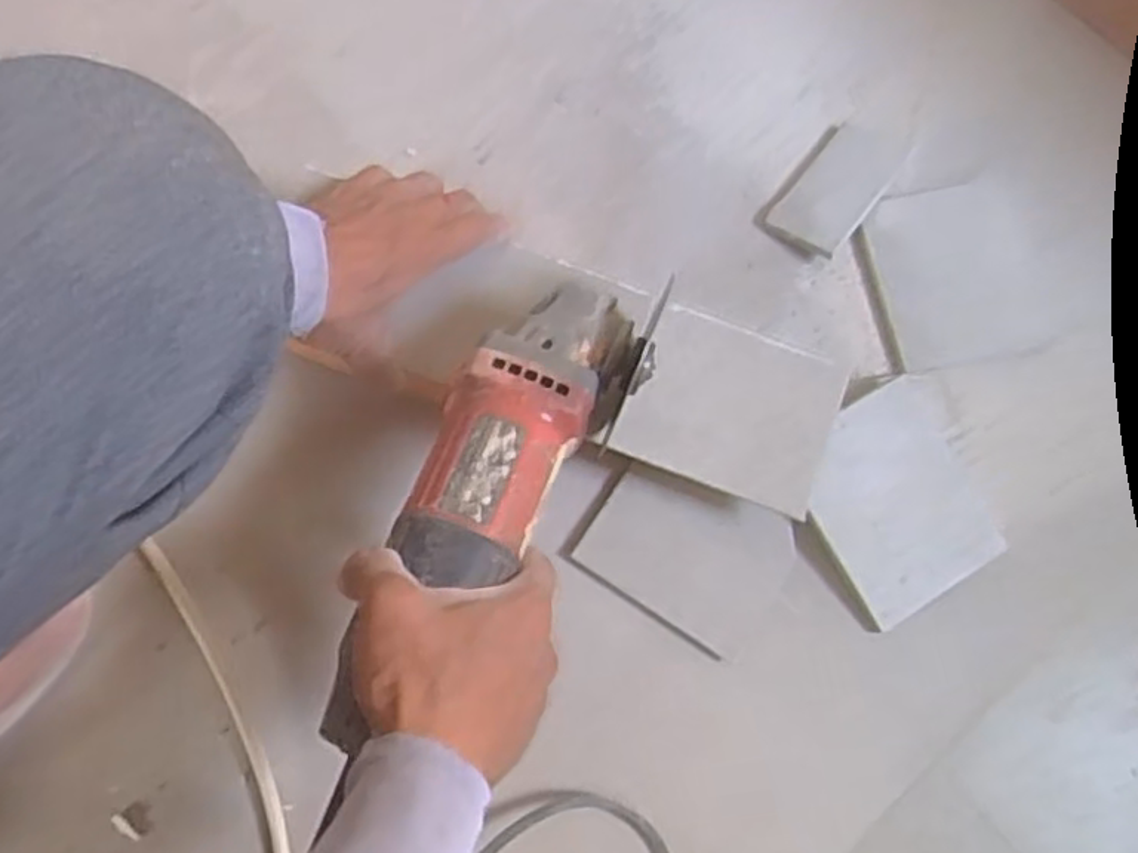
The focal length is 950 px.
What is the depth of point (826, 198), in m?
0.629
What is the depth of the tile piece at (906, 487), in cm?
56.5
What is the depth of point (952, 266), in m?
0.614
